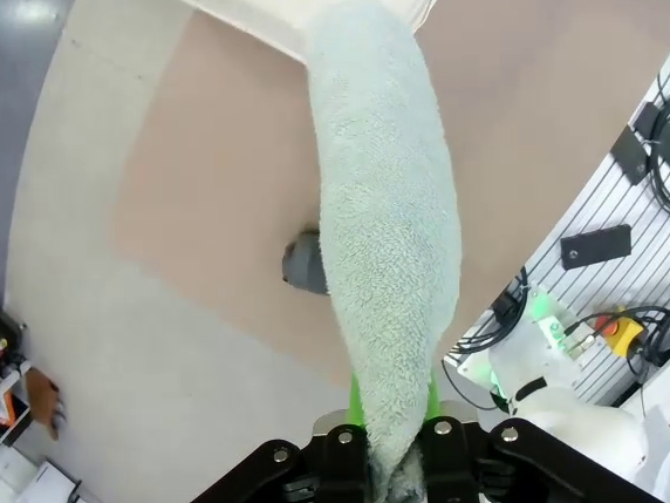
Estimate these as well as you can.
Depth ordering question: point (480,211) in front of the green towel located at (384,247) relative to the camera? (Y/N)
N.
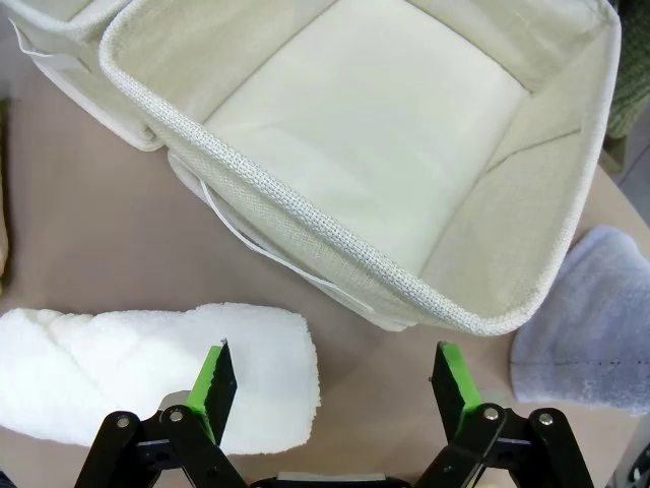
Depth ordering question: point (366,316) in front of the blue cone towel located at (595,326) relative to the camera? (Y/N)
N.
